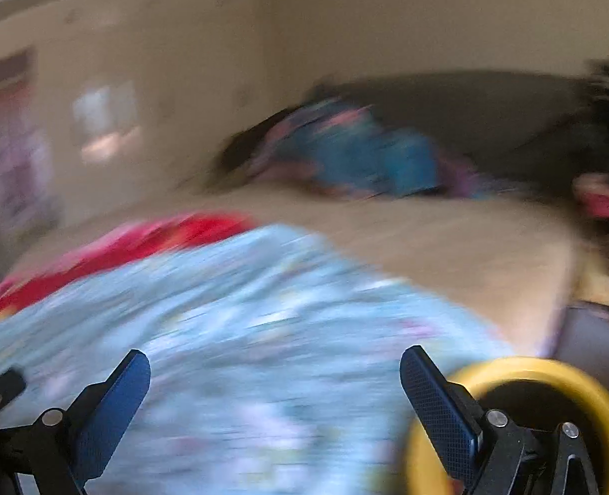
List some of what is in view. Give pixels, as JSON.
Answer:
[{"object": "yellow-rimmed bin", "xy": [543, 400]}]

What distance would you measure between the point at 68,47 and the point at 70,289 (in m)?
2.697

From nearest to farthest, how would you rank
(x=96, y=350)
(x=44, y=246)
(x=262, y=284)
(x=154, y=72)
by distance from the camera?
(x=96, y=350), (x=262, y=284), (x=44, y=246), (x=154, y=72)

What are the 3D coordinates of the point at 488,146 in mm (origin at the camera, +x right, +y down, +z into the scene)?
(943, -520, 1303)

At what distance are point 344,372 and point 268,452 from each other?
135 millimetres

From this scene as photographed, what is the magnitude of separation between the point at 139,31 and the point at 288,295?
2994 millimetres

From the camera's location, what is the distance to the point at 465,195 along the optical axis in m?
1.063

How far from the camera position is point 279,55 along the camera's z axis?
9.075 feet

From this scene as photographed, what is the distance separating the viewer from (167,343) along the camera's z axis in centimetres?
40.5

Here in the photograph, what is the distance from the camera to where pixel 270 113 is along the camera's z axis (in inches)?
120.86

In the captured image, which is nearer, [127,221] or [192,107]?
[127,221]

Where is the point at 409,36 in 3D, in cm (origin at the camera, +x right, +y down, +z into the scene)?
(74.5, -142.5, 163.2)

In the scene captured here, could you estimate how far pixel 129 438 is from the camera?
0.239 meters

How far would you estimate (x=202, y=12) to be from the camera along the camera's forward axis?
2307 mm

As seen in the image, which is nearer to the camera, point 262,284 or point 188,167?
point 262,284

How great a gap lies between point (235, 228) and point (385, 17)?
200.6cm

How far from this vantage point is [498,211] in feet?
3.006

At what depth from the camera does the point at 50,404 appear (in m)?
0.272
